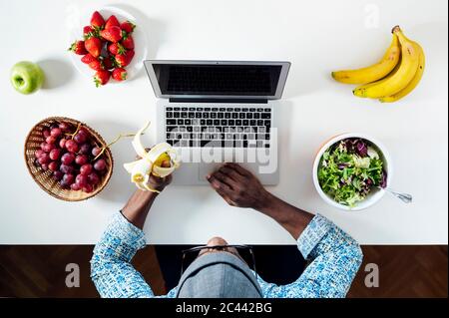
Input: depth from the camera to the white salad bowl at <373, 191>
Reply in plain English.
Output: 1.49 m or so.
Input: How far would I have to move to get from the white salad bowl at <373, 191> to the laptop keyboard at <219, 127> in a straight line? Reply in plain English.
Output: 0.42 m
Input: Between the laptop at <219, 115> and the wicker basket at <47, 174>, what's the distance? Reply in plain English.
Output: Close to 0.46 m.
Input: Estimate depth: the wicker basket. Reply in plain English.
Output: That's 1.49 m.
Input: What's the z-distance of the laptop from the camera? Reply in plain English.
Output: I'd say 1.52 m.
